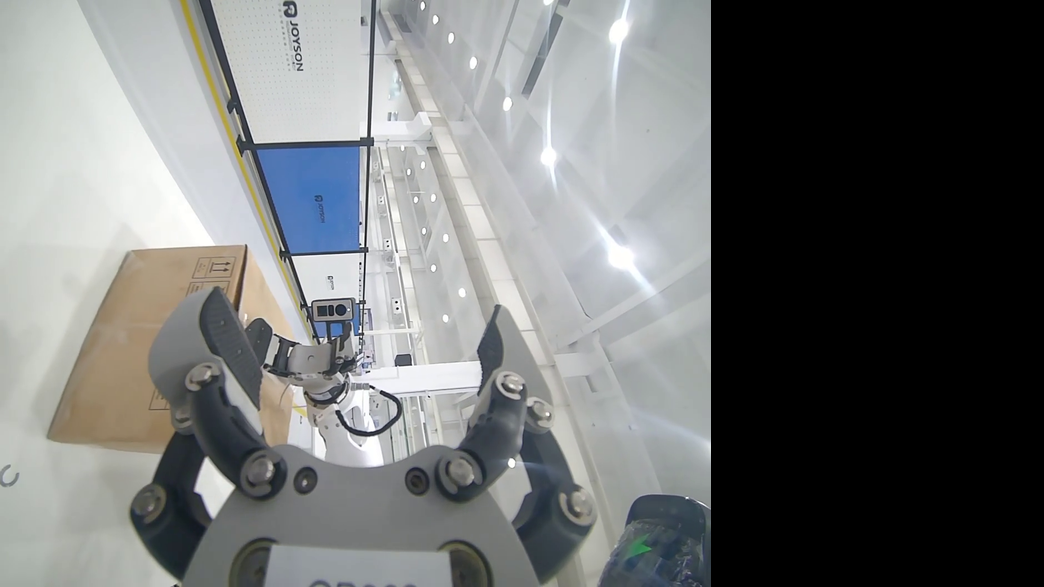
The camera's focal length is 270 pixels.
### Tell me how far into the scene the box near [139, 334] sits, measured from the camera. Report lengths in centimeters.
28.1

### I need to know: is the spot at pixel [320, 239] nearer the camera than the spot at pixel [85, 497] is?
no

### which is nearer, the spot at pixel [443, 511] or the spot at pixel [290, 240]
spot at pixel [443, 511]

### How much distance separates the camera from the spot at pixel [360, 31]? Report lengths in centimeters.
168.3

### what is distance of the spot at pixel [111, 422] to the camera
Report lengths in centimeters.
23.3

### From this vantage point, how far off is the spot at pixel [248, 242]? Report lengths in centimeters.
244.4

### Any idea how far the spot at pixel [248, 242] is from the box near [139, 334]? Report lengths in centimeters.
237.1

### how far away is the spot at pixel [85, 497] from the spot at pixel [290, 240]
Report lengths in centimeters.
326.0

